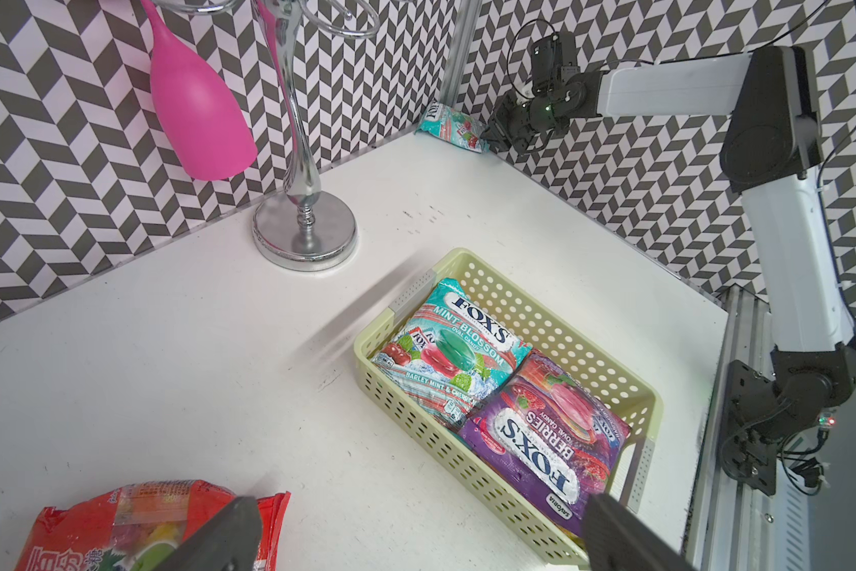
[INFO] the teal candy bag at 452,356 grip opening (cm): 11
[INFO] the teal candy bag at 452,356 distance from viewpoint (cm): 37
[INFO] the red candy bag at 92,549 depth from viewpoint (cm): 24
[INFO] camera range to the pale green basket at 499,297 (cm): 44
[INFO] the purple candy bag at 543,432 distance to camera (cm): 34
